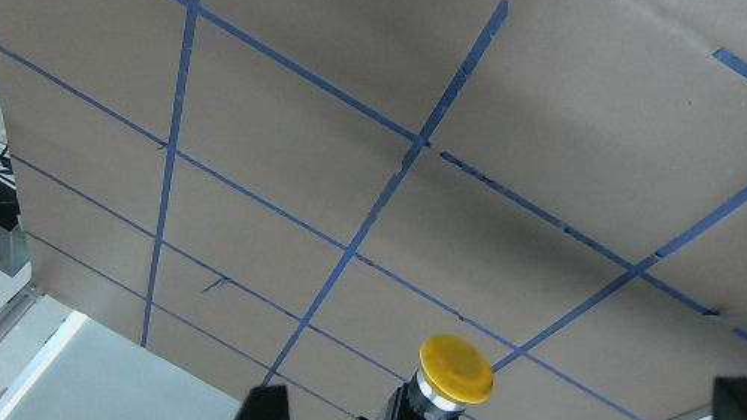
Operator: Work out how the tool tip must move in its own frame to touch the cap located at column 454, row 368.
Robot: left: 0.7 cm, down: 11.2 cm, forward: 26.6 cm
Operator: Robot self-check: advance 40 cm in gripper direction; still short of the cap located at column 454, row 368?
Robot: no
